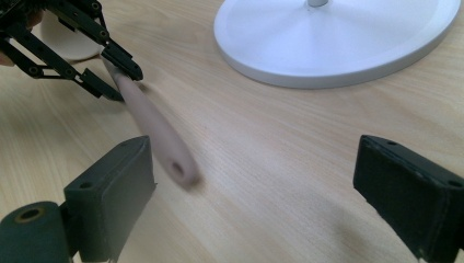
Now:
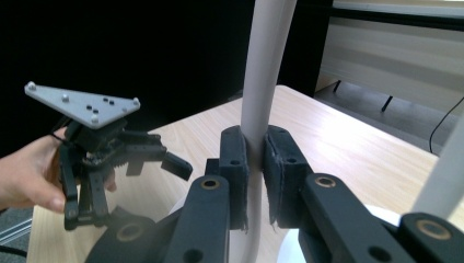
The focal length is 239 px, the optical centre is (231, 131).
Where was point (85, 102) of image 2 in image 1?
out of view
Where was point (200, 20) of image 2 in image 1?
out of view
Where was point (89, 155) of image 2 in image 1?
out of view
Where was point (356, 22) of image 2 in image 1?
out of view
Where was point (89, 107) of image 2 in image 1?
out of view
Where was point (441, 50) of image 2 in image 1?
out of view
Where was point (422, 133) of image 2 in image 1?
out of view
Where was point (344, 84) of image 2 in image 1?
out of view
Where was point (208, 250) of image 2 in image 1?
on the gripper
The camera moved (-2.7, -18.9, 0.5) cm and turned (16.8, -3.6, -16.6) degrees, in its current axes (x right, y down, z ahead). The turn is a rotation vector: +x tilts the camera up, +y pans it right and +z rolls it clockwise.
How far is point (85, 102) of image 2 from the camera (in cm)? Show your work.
In image 1: out of view, so can't triangulate
Depth ~ 23.3 cm
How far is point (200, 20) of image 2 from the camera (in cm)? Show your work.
In image 1: out of view, so can't triangulate
Depth ~ 73.0 cm
